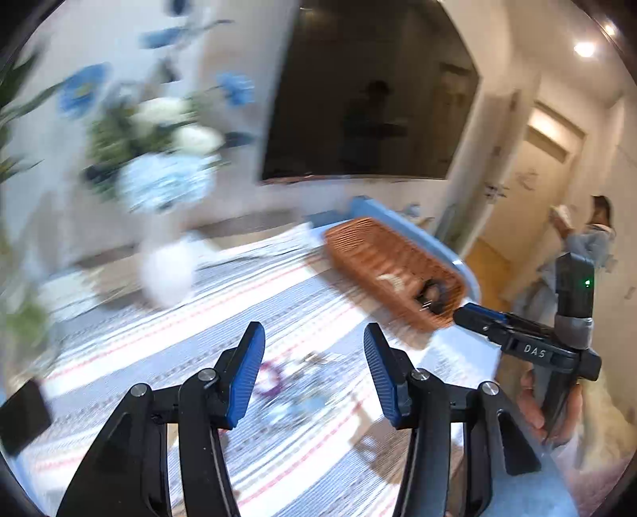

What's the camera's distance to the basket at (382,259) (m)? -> 0.539
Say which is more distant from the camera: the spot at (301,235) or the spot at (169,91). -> spot at (301,235)
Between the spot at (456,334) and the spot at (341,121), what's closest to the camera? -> spot at (341,121)
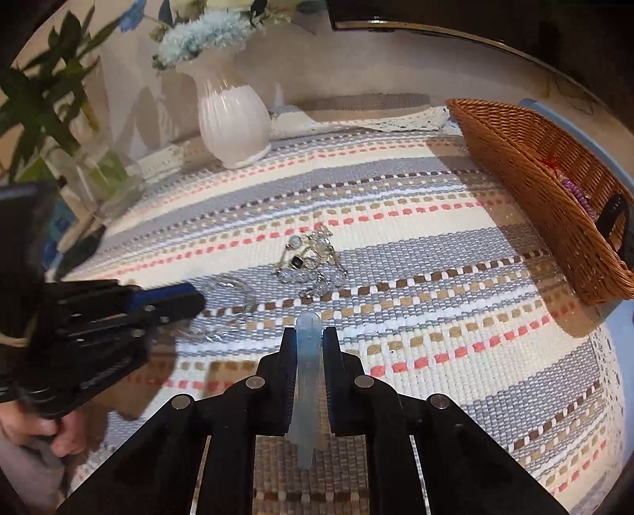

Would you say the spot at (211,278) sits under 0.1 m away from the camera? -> No
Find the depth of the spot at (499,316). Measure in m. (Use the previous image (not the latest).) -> 0.183
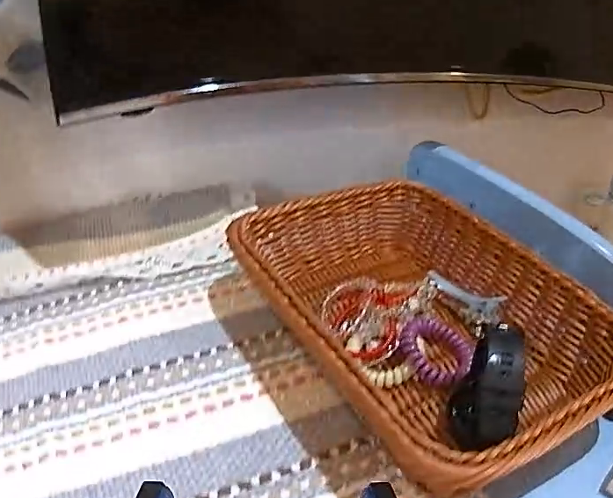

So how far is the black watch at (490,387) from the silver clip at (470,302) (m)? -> 0.145
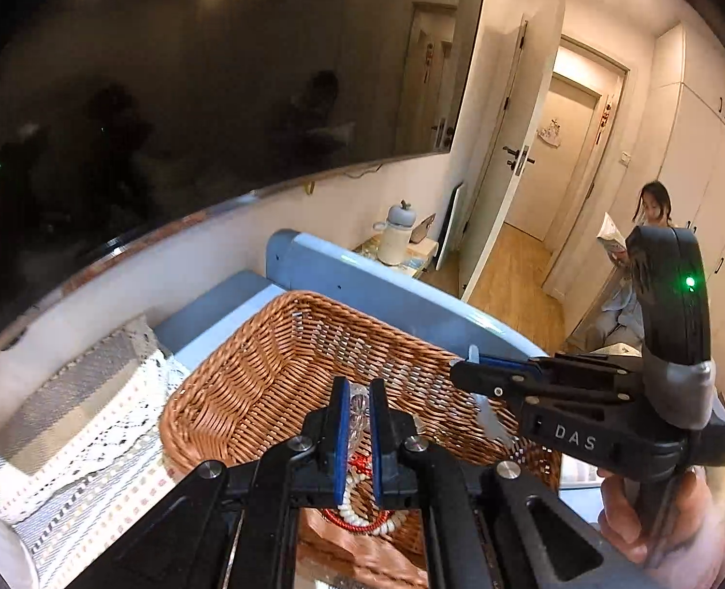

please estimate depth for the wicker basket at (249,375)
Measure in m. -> 0.234
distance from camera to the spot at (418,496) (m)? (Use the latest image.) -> 0.064
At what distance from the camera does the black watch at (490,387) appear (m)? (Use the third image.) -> 0.256
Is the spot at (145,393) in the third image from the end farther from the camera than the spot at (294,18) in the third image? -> No
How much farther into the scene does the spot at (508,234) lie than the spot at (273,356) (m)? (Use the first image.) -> 2.480
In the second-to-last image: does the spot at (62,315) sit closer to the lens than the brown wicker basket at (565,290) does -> No
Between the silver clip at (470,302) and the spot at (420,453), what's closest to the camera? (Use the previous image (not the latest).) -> spot at (420,453)
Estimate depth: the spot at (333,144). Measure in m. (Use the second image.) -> 0.290
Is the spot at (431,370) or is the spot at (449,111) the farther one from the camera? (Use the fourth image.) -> spot at (449,111)
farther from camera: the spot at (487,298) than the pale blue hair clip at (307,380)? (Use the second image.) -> Yes
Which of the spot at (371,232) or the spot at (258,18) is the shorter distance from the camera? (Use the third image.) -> spot at (258,18)
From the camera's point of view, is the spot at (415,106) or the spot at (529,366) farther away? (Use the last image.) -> spot at (415,106)
